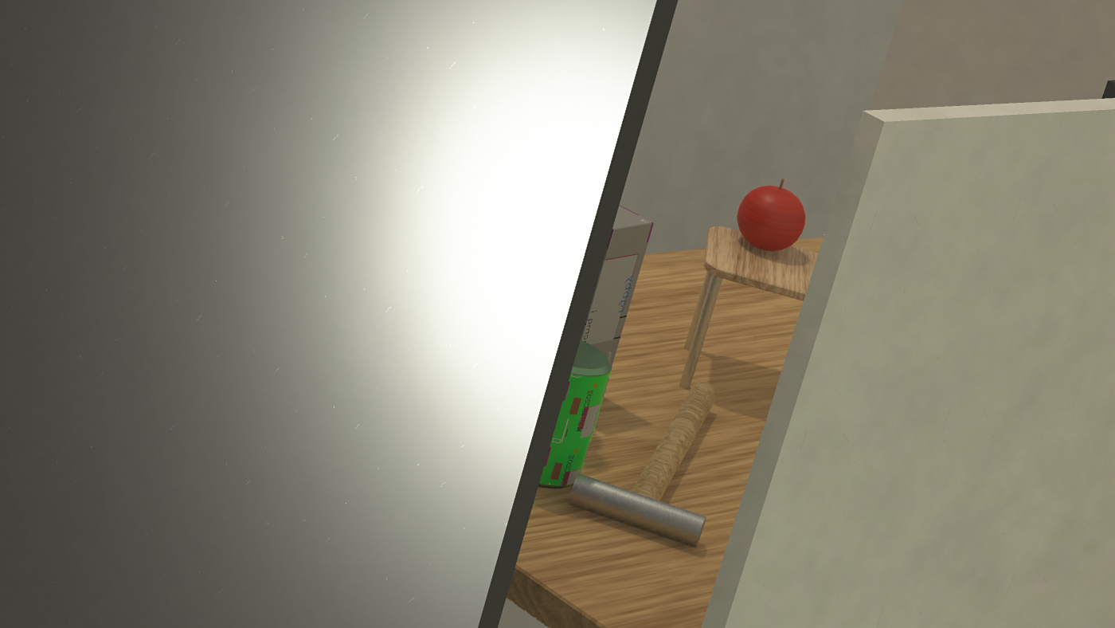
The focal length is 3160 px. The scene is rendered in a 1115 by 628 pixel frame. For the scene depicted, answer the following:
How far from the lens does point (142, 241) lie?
2286 millimetres

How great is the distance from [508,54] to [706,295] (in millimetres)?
877

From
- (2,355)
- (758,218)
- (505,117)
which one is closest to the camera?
(505,117)

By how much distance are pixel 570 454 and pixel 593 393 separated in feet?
0.184

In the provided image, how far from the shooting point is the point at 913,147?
2195 millimetres

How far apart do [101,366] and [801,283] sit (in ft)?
2.560

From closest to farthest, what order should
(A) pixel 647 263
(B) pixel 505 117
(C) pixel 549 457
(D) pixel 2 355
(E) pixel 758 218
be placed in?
(B) pixel 505 117, (D) pixel 2 355, (C) pixel 549 457, (E) pixel 758 218, (A) pixel 647 263

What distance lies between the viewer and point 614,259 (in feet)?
8.993

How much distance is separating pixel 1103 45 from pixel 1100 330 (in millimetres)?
3288

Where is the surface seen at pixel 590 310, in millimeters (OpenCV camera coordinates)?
(29, -3, 2746)

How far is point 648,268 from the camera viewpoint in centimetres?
318.0

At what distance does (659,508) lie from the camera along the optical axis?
2561mm

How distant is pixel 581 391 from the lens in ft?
8.428

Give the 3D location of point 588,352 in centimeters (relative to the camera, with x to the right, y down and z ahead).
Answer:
(2.5, 3.2, 260.1)

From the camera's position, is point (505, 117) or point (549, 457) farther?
point (549, 457)

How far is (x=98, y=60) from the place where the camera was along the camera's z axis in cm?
230.5

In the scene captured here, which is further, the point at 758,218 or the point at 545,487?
the point at 758,218

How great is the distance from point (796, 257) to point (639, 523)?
460mm

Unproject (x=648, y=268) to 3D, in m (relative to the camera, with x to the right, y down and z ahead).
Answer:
(0.092, -0.046, 3.182)

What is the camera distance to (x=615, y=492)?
101.04 inches

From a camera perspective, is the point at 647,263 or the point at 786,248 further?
the point at 647,263

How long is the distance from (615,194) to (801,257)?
976 mm

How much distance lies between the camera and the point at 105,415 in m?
2.332
